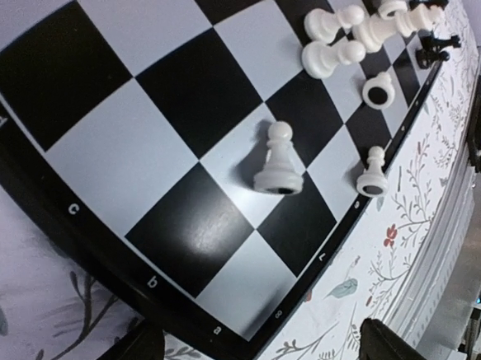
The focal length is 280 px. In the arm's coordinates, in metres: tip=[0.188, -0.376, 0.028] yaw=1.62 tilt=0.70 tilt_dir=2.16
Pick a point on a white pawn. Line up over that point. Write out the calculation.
White pawn: pixel (323, 24)
Where the gripper would land: (248, 326)
Gap right in the image ≈ 0.033 m
Gap up in the image ≈ 0.120 m
Image right, in the arm's axes = (cos(yaw), sin(yaw)) = (cos(1.62), sin(1.62)) = (-0.049, 0.999)
Image up, in the arm's axes = (-sin(yaw), cos(yaw)) = (-0.999, -0.049)
Move = gap right × image right + gap up × image up = 0.033 × (-0.049, 0.999) + 0.120 × (-0.999, -0.049) = (-0.121, 0.027) m
Target = tip + move = (0.188, -0.376) + (-0.121, 0.027) = (0.067, -0.349) m
Length of the move = √((-0.121)² + 0.027²) = 0.124 m
Lined up to begin with (within 0.02 m)? 0.124 ≥ 0.02, so no
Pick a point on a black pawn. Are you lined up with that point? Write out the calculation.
Black pawn: pixel (426, 58)
Where the gripper would land: (248, 326)
Gap right in the image ≈ 0.144 m
Gap up in the image ≈ 0.139 m
Image right, in the arm's axes = (cos(yaw), sin(yaw)) = (cos(1.62), sin(1.62)) = (-0.049, 0.999)
Image up, in the arm's axes = (-sin(yaw), cos(yaw)) = (-0.999, -0.049)
Move = gap right × image right + gap up × image up = 0.144 × (-0.049, 0.999) + 0.139 × (-0.999, -0.049) = (-0.146, 0.137) m
Target = tip + move = (0.188, -0.376) + (-0.146, 0.137) = (0.042, -0.239) m
Length of the move = √((-0.146)² + 0.137²) = 0.200 m
Lined up (within 0.02 m)? 0.200 ≥ 0.02, so no
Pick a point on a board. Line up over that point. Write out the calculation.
Board: pixel (139, 107)
Where the gripper would land: (248, 326)
Gap right in the image ≈ -0.035 m
Gap up in the image ≈ 0.078 m
Image right, in the arm's axes = (cos(yaw), sin(yaw)) = (cos(1.62), sin(1.62)) = (-0.049, 0.999)
Image up, in the arm's axes = (-sin(yaw), cos(yaw)) = (-0.999, -0.049)
Move = gap right × image right + gap up × image up = -0.035 × (-0.049, 0.999) + 0.078 × (-0.999, -0.049) = (-0.076, -0.039) m
Target = tip + move = (0.188, -0.376) + (-0.076, -0.039) = (0.112, -0.415) m
Length of the move = √((-0.076)² + (-0.039)²) = 0.085 m
Lined up to begin with (within 0.02 m)? 0.085 ≥ 0.02, so no
